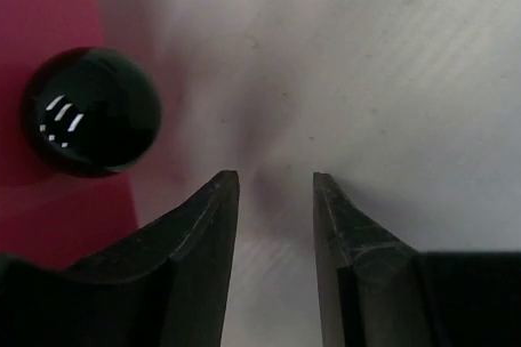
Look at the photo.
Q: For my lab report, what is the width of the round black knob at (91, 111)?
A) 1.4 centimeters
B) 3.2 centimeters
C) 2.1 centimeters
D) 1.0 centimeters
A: B
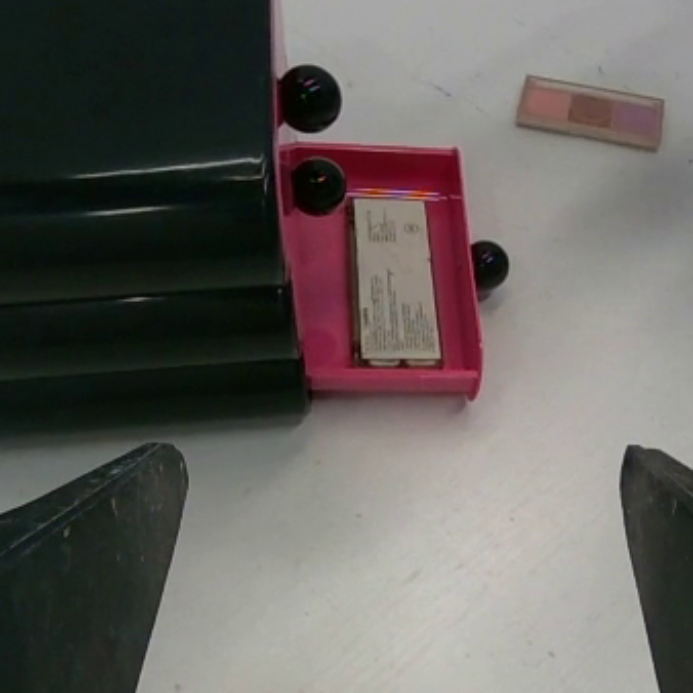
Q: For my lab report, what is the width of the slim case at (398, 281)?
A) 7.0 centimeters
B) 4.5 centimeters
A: B
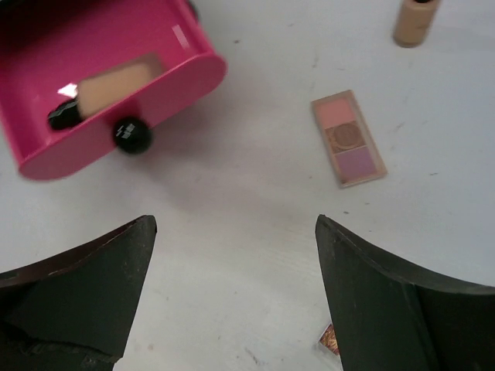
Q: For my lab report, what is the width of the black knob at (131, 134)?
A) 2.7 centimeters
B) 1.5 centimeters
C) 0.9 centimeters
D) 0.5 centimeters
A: A
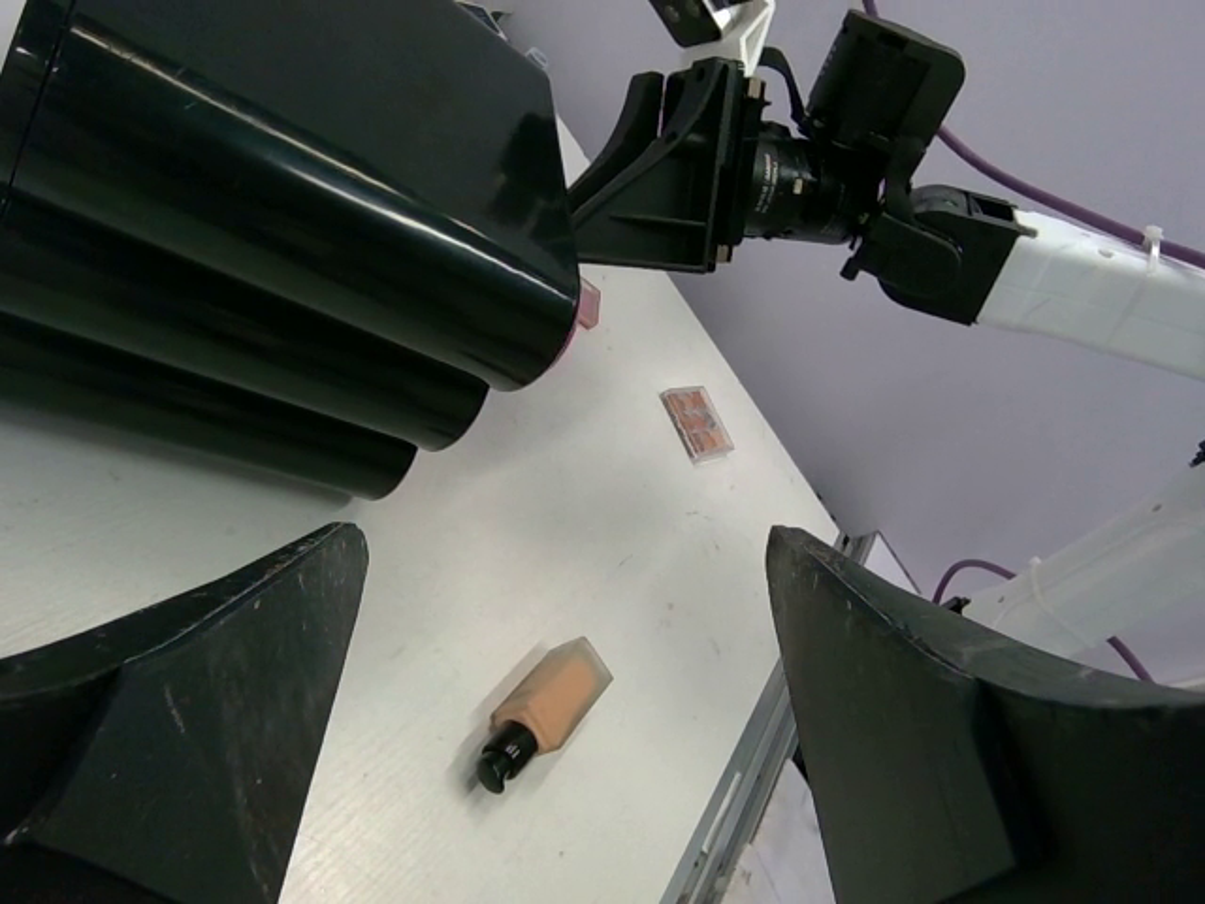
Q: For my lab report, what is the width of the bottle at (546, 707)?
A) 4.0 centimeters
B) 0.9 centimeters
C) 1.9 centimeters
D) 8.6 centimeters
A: A
